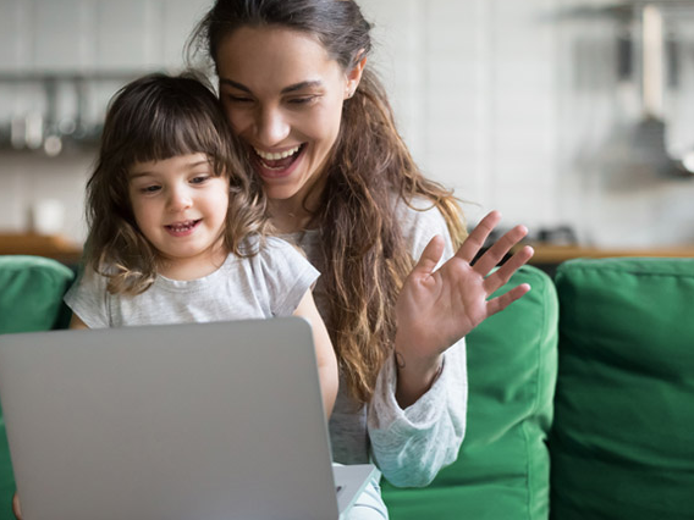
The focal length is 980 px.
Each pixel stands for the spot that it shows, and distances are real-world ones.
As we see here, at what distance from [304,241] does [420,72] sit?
268cm

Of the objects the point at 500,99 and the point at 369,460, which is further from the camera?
the point at 500,99

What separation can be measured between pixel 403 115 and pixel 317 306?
2.69 m

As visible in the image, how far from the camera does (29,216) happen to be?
12.9ft

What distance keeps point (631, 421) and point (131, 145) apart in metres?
0.83

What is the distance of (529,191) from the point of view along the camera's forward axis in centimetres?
403

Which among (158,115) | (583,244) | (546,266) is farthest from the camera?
(583,244)

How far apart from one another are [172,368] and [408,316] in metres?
0.35

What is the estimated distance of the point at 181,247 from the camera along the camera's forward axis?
131 centimetres

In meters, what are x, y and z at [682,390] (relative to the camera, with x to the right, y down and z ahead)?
(0.49, 0.19, 1.45)

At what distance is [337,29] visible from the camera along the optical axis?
1.43 m

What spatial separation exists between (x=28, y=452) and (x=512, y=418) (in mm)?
757

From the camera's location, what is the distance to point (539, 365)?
4.96 ft

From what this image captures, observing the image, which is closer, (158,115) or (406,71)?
(158,115)

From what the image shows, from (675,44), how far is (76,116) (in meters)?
2.47

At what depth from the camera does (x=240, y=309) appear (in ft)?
4.26

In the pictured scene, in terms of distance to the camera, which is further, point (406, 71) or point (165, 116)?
point (406, 71)

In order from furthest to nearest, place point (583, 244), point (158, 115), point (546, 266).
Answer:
point (583, 244)
point (546, 266)
point (158, 115)

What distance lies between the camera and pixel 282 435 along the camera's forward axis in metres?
0.96

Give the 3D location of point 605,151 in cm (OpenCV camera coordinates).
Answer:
(105, -44, 401)

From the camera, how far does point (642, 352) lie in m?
1.47

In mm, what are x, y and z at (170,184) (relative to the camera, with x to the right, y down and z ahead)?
(-237, -101, 1311)

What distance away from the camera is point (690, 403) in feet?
4.73
